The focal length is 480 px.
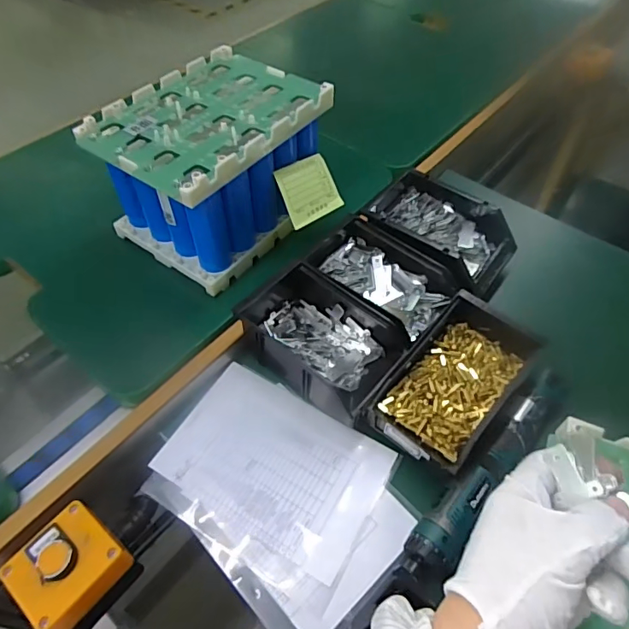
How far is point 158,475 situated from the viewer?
48.2 centimetres

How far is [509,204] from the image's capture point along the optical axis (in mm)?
791

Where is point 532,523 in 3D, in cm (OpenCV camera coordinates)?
(11.4, 11.0, 25.5)

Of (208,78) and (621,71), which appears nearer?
(208,78)

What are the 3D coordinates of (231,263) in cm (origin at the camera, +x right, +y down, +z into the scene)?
(-10.0, -6.1, 58.0)

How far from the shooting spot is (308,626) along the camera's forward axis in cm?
41.0

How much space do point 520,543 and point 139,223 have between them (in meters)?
0.54

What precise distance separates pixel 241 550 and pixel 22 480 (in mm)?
231

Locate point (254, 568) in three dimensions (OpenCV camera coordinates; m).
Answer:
(-0.054, 0.229, 0.436)

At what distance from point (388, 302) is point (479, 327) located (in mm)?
105

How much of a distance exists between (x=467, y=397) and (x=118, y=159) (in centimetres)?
43.5

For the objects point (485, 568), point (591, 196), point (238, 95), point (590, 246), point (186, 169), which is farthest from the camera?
point (591, 196)

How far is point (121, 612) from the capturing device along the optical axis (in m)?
0.68

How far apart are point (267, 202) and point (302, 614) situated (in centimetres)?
42.8

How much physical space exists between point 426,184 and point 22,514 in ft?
1.96

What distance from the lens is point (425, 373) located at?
514 mm

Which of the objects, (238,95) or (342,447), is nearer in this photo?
(342,447)

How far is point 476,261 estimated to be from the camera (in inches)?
24.11

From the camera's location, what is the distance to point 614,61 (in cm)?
118.8

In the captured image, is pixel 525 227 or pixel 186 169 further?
pixel 525 227

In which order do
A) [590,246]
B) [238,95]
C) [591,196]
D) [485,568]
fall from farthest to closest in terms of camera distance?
1. [591,196]
2. [590,246]
3. [238,95]
4. [485,568]

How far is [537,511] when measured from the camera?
26.0 centimetres

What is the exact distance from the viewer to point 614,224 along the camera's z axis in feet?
5.93
